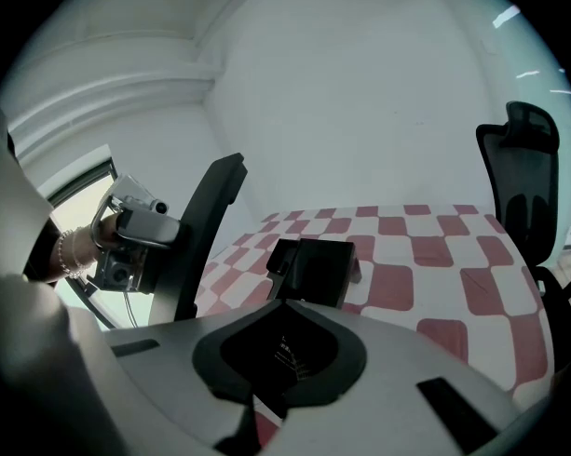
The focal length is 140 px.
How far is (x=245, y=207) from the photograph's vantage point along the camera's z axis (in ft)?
5.428

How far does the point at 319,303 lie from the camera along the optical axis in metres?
0.125

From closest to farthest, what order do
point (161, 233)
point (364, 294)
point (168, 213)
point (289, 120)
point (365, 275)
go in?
1. point (161, 233)
2. point (364, 294)
3. point (365, 275)
4. point (289, 120)
5. point (168, 213)

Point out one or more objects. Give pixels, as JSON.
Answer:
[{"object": "red-and-white checked cloth", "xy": [432, 269]}]

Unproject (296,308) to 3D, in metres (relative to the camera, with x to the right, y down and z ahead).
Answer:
(0.008, 0.058, 0.093)

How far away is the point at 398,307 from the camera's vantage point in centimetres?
14.4

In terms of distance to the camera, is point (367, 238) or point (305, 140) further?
point (305, 140)

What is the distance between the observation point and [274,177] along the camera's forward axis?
1.216m

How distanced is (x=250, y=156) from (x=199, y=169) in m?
0.522

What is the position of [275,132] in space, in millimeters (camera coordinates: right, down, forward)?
(-78, -742, 971)

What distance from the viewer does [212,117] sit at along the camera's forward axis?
46.20 inches

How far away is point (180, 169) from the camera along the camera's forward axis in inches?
41.59

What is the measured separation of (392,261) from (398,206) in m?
0.231

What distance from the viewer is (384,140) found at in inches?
25.71

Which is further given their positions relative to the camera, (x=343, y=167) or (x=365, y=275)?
(x=343, y=167)

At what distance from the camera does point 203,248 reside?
0.318 ft

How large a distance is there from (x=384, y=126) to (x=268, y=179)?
983mm

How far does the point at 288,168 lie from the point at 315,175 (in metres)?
0.236
